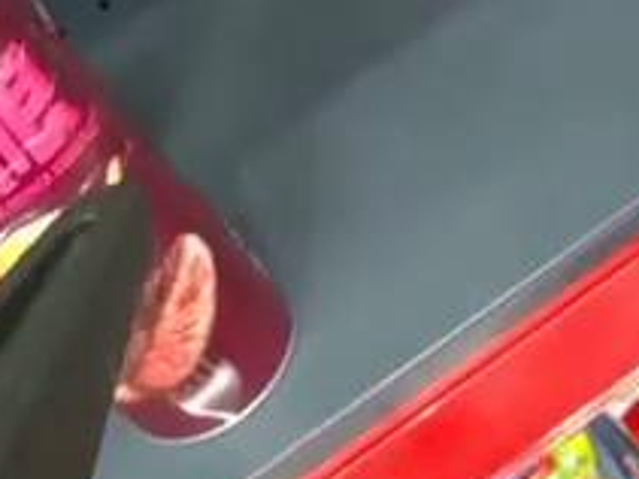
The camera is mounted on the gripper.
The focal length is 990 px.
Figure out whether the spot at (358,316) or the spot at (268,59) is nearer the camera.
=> spot at (358,316)
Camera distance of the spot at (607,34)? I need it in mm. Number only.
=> 350
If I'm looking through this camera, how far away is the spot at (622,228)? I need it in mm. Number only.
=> 293
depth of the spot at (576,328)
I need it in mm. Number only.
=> 291
